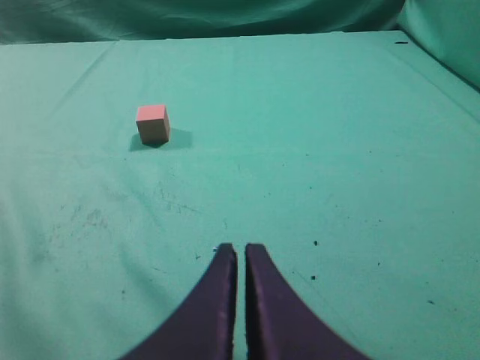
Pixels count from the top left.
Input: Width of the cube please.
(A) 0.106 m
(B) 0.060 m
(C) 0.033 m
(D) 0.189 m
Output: (C) 0.033 m
